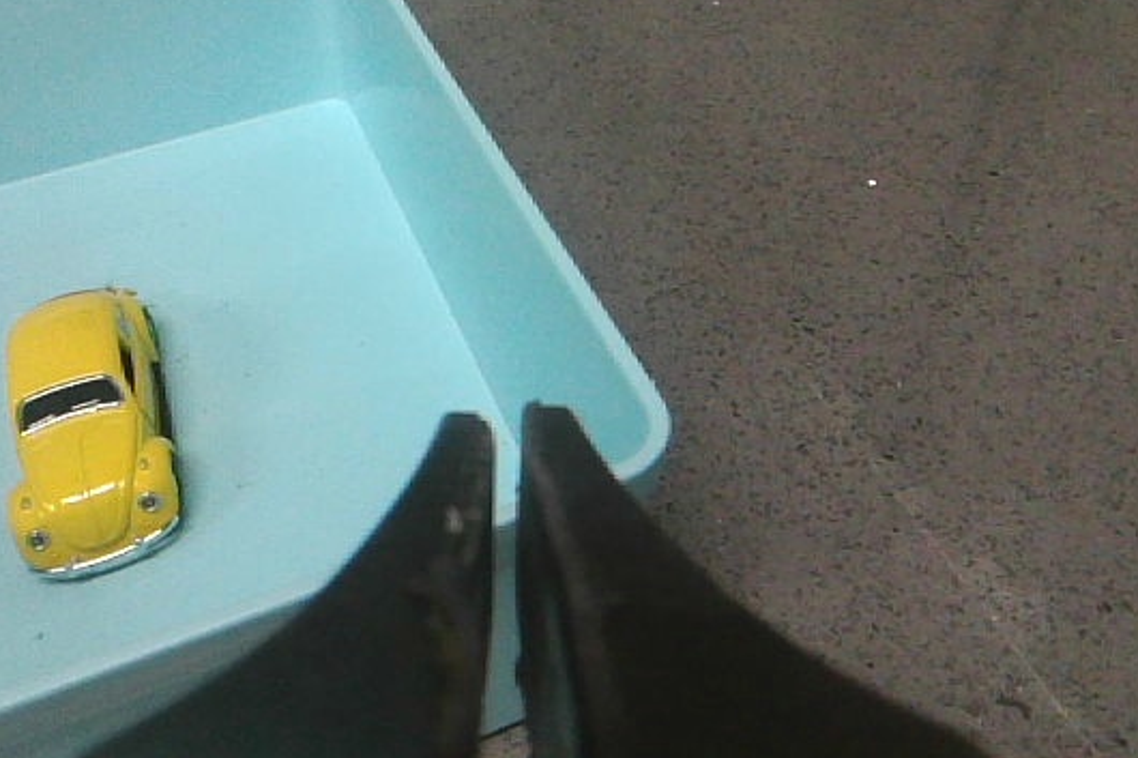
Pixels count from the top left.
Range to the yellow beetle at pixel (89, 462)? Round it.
31 cm
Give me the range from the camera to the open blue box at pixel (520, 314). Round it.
29 cm
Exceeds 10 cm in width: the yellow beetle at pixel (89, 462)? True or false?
false
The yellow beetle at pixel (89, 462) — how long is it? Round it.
9 cm
